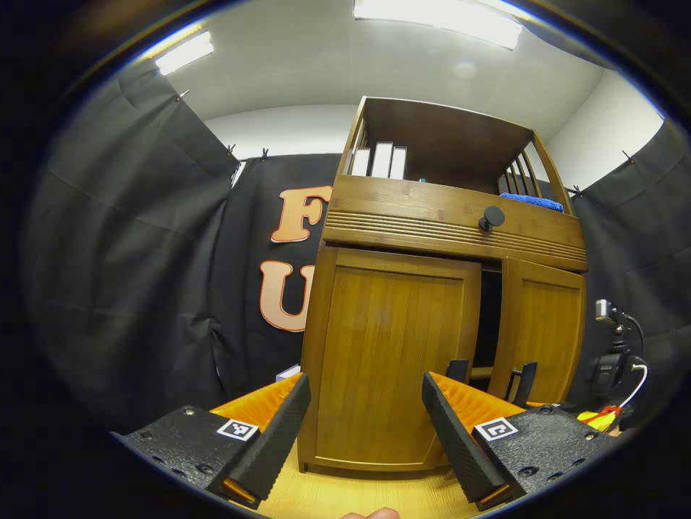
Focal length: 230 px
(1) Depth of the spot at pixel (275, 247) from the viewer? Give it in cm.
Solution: about 94.9cm
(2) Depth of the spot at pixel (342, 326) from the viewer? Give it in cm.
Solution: about 33.7cm
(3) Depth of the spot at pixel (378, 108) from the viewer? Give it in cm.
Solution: about 59.8cm
